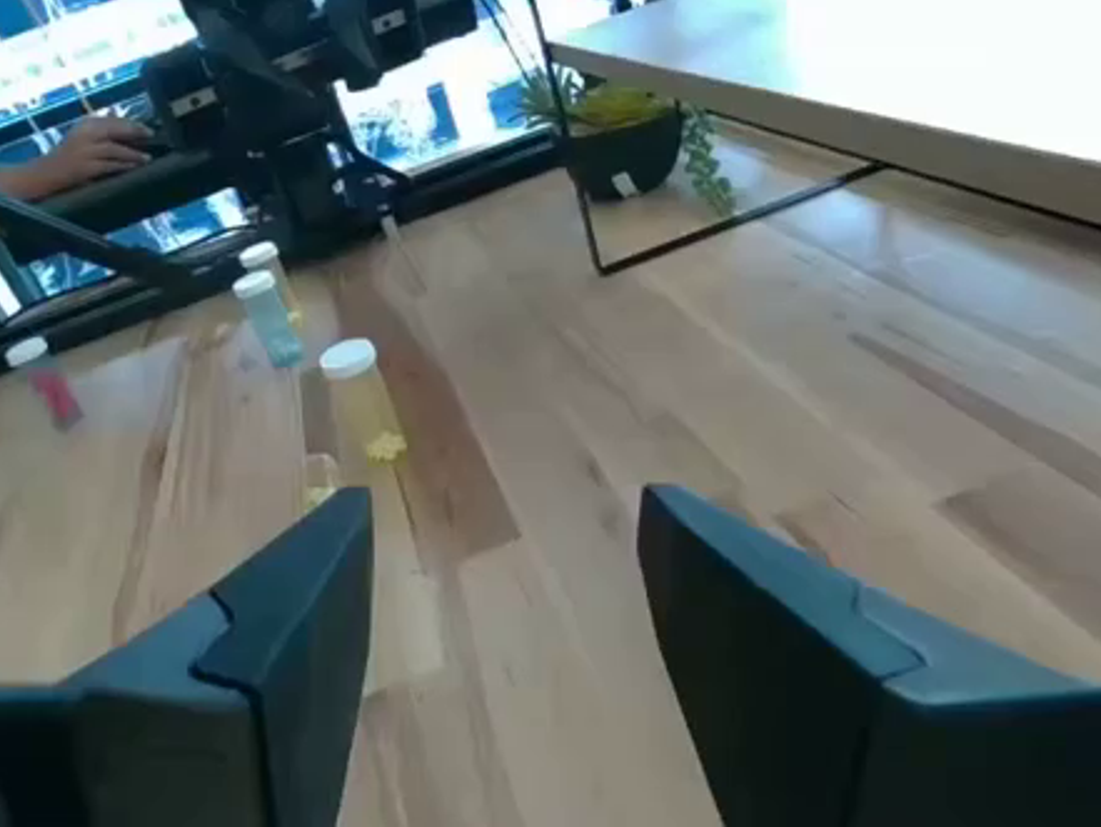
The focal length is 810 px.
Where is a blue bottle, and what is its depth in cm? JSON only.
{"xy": [258, 286], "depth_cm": 53.1}
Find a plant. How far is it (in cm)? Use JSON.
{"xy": [607, 106], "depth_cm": 61.0}
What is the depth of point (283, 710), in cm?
6.4
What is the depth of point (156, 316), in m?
0.731
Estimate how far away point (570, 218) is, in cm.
62.6
